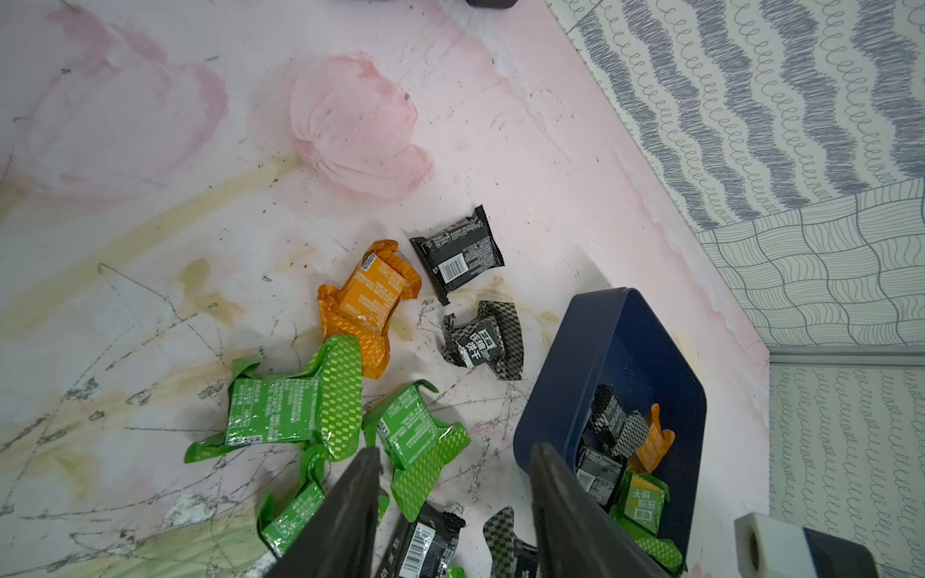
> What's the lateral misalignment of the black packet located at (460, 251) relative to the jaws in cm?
Right 0.4 centimeters.
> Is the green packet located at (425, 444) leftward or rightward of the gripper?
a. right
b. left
b
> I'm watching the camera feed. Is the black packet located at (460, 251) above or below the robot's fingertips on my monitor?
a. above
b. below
a
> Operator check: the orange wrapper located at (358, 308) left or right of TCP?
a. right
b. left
b
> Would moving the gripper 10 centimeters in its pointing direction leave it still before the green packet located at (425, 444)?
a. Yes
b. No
b
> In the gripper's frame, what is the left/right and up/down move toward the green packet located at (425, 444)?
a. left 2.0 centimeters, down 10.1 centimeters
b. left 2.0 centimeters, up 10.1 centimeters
a
